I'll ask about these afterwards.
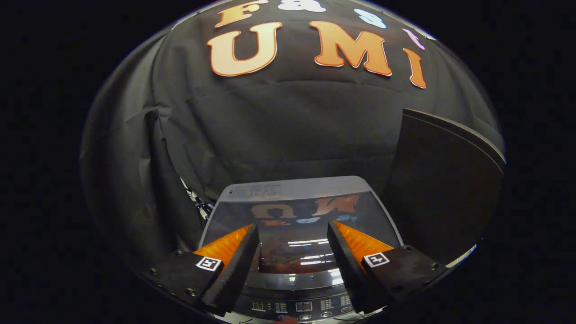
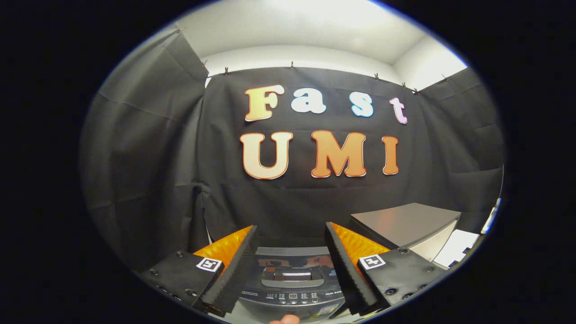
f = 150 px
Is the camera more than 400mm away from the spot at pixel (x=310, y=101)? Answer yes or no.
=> yes
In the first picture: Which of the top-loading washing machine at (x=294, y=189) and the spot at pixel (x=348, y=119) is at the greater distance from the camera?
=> the spot at pixel (x=348, y=119)
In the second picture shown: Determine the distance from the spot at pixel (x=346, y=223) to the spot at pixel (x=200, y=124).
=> approximately 1214mm
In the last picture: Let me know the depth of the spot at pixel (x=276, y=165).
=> approximately 885mm
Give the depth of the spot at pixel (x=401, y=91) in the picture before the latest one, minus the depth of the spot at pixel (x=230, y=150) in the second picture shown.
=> -419mm
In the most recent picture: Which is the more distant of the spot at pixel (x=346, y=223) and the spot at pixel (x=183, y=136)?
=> the spot at pixel (x=346, y=223)
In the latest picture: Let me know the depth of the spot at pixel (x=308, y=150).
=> approximately 882mm
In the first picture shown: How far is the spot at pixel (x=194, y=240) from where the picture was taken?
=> approximately 638mm
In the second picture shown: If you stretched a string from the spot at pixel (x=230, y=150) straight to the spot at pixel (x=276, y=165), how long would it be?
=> approximately 324mm
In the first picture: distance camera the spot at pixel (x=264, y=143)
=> approximately 622mm
